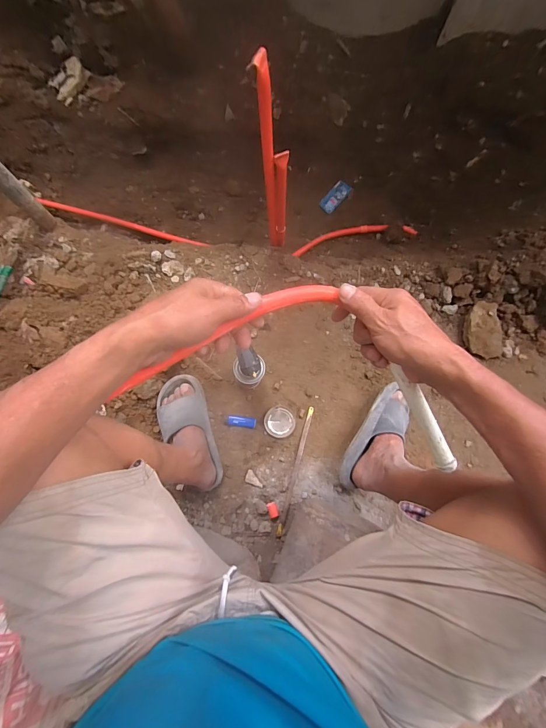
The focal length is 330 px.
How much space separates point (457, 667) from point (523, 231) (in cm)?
100.7

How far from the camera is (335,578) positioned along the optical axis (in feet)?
1.396

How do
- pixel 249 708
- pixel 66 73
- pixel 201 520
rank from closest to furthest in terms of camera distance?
pixel 249 708 → pixel 201 520 → pixel 66 73

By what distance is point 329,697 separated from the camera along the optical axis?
253 millimetres

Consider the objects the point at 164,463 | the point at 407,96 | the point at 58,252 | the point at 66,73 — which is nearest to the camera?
the point at 164,463

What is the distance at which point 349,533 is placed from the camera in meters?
0.569

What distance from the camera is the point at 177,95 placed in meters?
1.064

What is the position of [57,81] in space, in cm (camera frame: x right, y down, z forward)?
(-73.2, -95.9, 110.3)

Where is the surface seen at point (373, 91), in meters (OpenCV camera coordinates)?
(0.316, -0.855, 1.021)

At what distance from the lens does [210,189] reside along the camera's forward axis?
46.47 inches

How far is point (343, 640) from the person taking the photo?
37.5 cm

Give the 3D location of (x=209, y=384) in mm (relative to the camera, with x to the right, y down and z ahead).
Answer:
(-160, 51, 821)

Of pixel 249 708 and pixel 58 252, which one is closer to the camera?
pixel 249 708

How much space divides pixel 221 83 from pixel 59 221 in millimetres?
668

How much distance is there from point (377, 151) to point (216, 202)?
57.4 centimetres

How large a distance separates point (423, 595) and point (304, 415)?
0.497 metres

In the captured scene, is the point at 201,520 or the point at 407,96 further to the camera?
the point at 407,96

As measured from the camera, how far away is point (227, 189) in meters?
1.179

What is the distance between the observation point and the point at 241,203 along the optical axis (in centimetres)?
118.1

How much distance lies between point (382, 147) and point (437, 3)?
1.091 ft

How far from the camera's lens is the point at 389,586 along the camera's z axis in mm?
371

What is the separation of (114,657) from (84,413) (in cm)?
28.6

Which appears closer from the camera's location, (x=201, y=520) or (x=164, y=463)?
(x=164, y=463)
